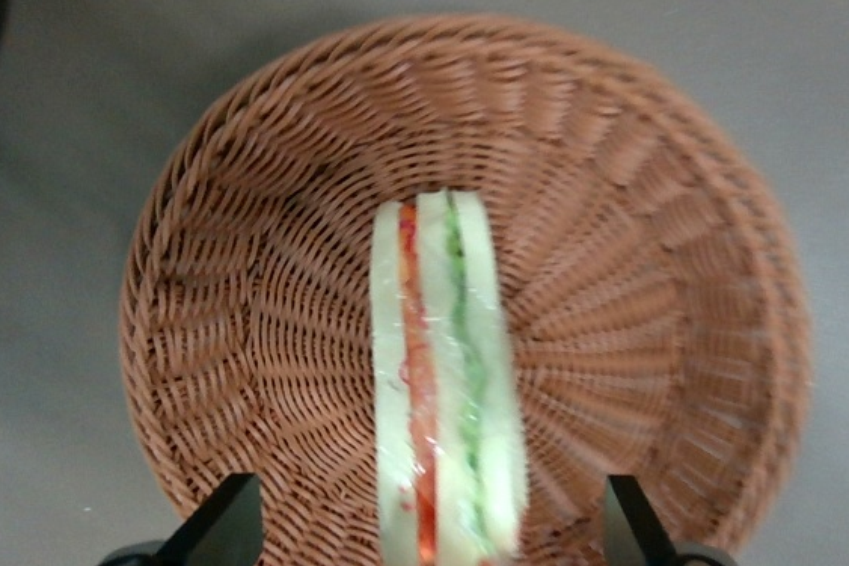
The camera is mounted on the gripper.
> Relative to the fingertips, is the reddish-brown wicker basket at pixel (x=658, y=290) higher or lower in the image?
In the image, the reddish-brown wicker basket at pixel (x=658, y=290) appears higher than the fingertips.
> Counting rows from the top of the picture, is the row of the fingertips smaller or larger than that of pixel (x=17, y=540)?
The row number is smaller for the fingertips.
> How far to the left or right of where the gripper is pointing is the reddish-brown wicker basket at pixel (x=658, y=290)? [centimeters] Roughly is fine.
10 cm to the right, more or less.
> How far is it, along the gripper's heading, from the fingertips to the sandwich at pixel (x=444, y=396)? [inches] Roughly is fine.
2 in from the fingertips.
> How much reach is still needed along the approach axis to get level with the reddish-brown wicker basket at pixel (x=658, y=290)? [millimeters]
Roughly 118 mm ahead of the tips.
